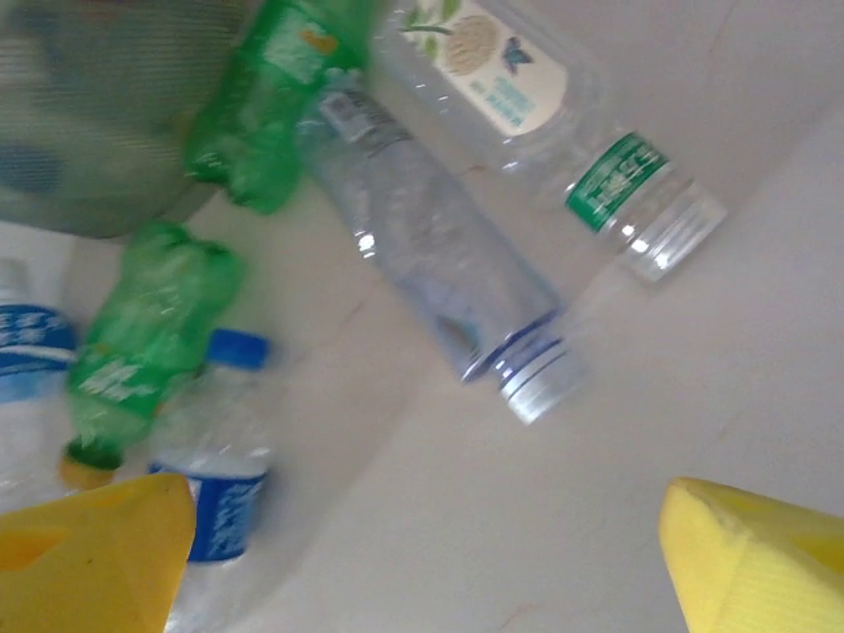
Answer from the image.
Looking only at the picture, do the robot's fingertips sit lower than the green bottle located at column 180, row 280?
Yes
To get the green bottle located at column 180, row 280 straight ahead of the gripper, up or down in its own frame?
Down
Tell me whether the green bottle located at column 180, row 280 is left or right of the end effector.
Left
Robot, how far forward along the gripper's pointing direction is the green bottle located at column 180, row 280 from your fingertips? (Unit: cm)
17.8 cm
